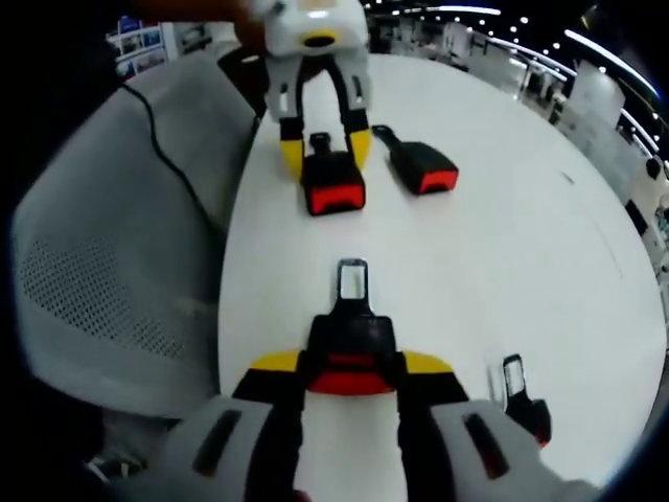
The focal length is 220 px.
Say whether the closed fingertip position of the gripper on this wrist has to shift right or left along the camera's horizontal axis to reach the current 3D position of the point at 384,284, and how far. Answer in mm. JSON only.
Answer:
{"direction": "right", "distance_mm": 26}

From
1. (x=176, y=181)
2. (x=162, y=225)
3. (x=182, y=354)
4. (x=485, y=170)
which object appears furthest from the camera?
(x=485, y=170)

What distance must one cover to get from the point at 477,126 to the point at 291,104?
15.37 inches

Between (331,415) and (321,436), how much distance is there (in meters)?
0.016

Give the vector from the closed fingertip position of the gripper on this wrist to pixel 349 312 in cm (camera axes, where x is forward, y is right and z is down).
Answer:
(0.6, 0.0, -2.7)

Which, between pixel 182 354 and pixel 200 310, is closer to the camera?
pixel 182 354

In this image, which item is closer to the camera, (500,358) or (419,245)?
(500,358)

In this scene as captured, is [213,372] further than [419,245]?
No

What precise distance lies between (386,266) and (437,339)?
66mm

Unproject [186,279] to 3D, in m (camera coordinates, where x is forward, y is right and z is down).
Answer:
(0.149, -0.129, 0.020)

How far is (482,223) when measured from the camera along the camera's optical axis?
7.40 inches

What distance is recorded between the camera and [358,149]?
7.58 inches

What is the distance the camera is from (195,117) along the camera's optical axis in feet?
0.613

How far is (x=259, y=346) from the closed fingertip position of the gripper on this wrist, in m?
0.060

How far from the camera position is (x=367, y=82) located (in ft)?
0.509

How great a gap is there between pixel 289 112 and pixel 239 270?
0.473ft

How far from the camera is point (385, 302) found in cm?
14.9

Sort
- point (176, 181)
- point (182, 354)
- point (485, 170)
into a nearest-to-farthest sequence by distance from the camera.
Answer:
point (182, 354), point (176, 181), point (485, 170)

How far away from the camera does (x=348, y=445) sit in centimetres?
9.8

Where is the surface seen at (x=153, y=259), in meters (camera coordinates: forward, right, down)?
(0.119, -0.141, 0.003)

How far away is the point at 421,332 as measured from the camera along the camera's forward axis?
137 millimetres

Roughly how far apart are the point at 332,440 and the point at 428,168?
0.226 meters

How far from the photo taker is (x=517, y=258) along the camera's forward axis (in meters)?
0.165

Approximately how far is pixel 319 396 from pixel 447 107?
57.0 cm

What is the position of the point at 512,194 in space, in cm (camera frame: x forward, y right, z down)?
(21.6, 22.2, -8.0)

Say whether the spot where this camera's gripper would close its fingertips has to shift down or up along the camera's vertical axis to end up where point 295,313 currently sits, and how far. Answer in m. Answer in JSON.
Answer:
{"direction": "up", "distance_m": 0.022}

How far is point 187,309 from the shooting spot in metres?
0.139
